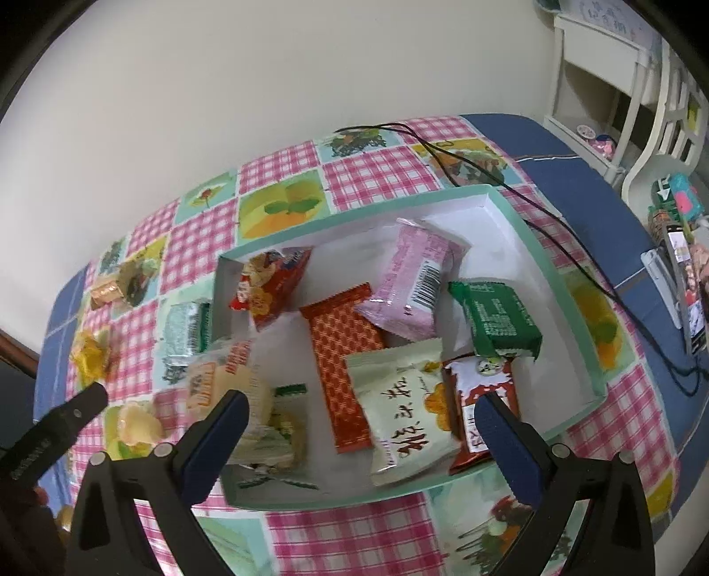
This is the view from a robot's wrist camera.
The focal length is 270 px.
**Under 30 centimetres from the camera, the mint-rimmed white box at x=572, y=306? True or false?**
true

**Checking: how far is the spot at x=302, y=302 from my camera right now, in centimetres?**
Relative to the camera, the spot at x=302, y=302 sits at a depth of 23.6 centimetres.

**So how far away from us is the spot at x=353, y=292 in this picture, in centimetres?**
From where the picture was taken, the spot at x=353, y=292 is about 21.8 centimetres away.

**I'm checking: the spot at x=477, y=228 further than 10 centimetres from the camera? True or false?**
true

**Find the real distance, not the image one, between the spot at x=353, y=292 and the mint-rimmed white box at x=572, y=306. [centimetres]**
Measured in 3D, the distance from the spot at x=353, y=292 to the mint-rimmed white box at x=572, y=306 is 18.1 centimetres.

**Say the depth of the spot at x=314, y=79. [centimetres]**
The estimated depth of the spot at x=314, y=79 from the camera is 29.1 centimetres.

